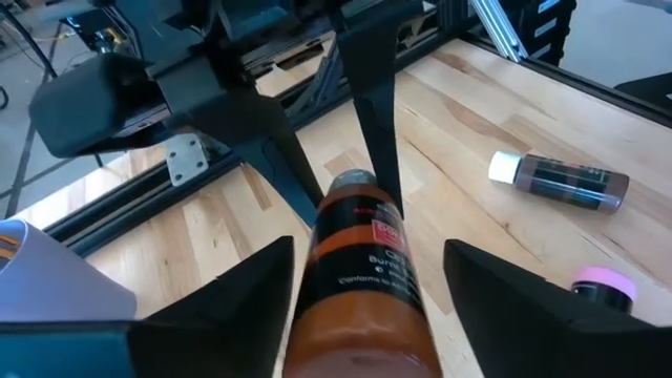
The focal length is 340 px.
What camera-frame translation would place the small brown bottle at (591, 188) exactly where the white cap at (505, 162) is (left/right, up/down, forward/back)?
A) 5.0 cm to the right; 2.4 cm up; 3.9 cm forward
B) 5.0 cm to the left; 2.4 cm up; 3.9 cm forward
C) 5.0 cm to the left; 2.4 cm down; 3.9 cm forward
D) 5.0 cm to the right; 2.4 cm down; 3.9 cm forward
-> B
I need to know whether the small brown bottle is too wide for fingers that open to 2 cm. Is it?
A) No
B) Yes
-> B
